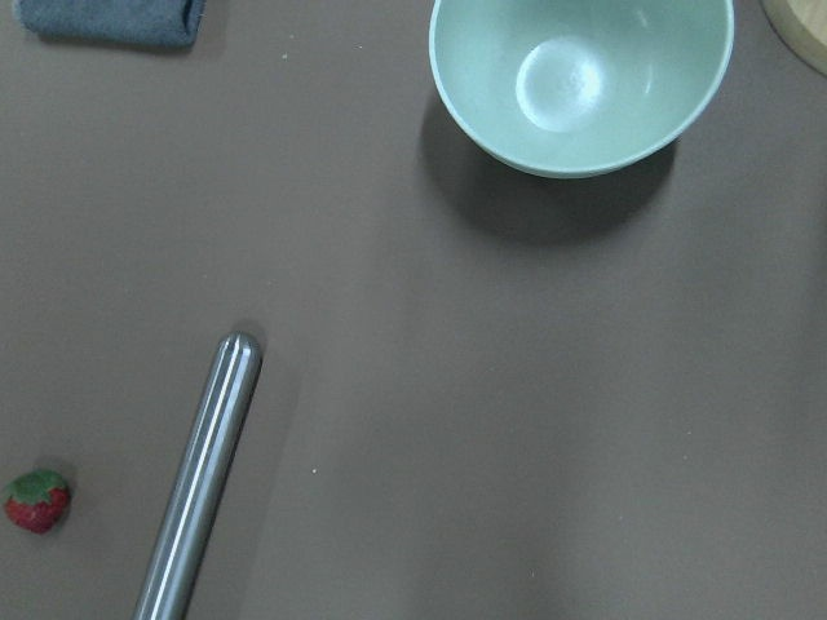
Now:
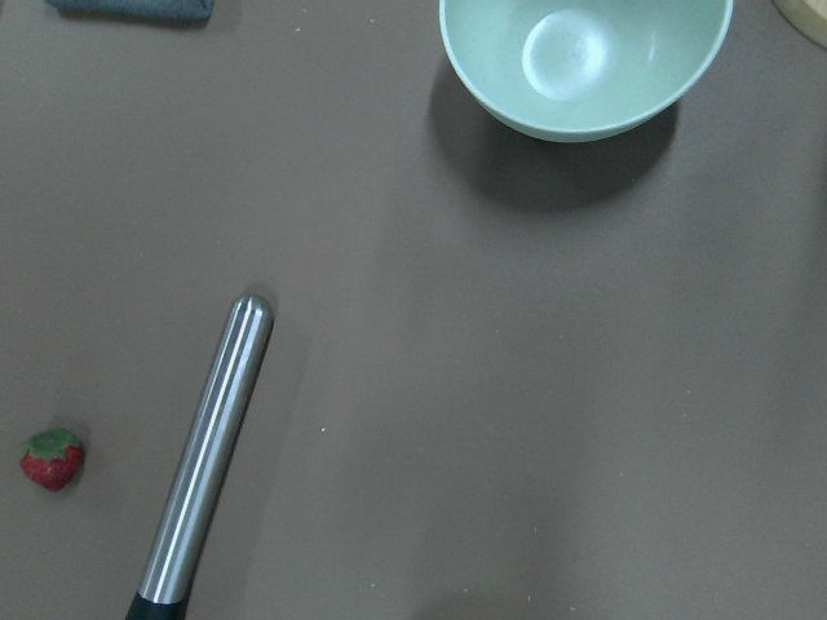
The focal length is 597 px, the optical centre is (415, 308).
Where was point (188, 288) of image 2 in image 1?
[174, 324]
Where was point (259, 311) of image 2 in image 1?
[246, 350]
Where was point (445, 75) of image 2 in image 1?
[435, 104]
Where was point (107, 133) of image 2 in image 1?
[90, 163]
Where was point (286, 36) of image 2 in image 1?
[272, 63]
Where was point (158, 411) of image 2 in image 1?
[145, 451]
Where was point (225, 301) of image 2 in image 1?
[213, 335]
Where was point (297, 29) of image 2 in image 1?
[284, 55]
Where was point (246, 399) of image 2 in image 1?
[234, 440]
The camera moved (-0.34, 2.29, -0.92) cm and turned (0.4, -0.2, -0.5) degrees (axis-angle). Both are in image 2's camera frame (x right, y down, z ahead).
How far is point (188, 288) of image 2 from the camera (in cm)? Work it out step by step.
In image 1: (174, 324)
Lens distortion: small
Without the rotation = (174, 324) rotated by (-0.4, 0.2, 0.5) degrees = (176, 326)
Disparity in y = 326 − 288 = 38 px
Pixels from centre = 326 − 308 = 18 px
Depth = (focal length × move down − pixels from centre × move ahead) / disparity = (597 × 2.29 − 18 × (-0.92)) / 38 = (1367.13 − (-16.56)) / 38 = 1383.69 / 38 = 36.4 cm
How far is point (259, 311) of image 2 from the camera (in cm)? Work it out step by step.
In image 1: (246, 350)
Lens distortion: small
Without the rotation = (246, 350) rotated by (-0.4, 0.2, 0.5) degrees = (248, 353)
Disparity in y = 353 − 311 = 42 px
Pixels from centre = 353 − 308 = 45 px
Depth = (focal length × move down − pixels from centre × move ahead) / disparity = (597 × 2.29 − 45 × (-0.92)) / 42 = (1367.13 − (-41.4)) / 42 = 1408.53 / 42 = 33.5 cm
